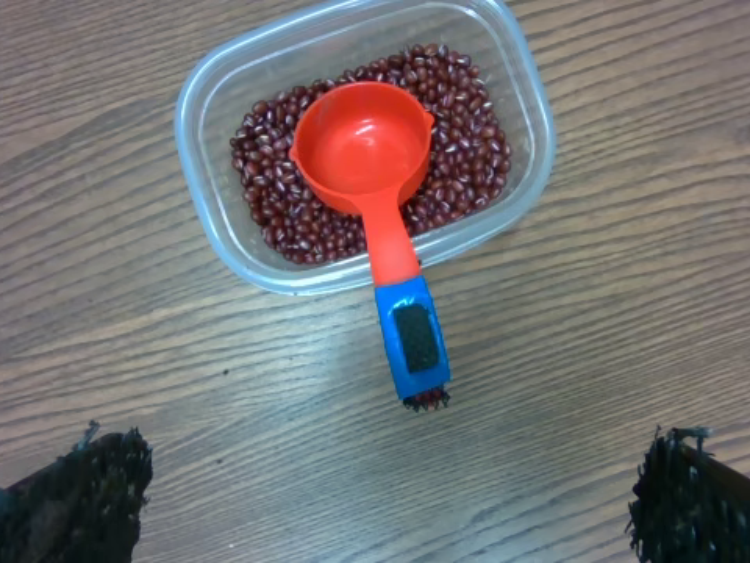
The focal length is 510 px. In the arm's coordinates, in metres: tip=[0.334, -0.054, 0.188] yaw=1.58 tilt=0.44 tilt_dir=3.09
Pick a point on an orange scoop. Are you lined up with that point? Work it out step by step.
Orange scoop: at (360, 144)
Where the gripper would land: (391, 372)
Gap right in the picture ~ -0.016 m
Gap up in the picture ~ 0.104 m
Picture right, in the arm's axes = (cos(yaw), sin(yaw)) = (cos(1.58), sin(1.58)) = (-0.009, 1.000)
Picture up, in the arm's axes = (-sin(yaw), cos(yaw)) = (-1.000, -0.009)
Move = gap right * picture right + gap up * picture up = -0.016 * (-0.009, 1.000) + 0.104 * (-1.000, -0.009) = (-0.104, -0.017) m
New position = tip + move = (0.334, -0.054) + (-0.104, -0.017) = (0.230, -0.071) m
Distance to move = sqrt((-0.104)**2 + (-0.017)**2) = 0.105 m
Lined up (within 0.02 m)? 0.105 >= 0.02, so no
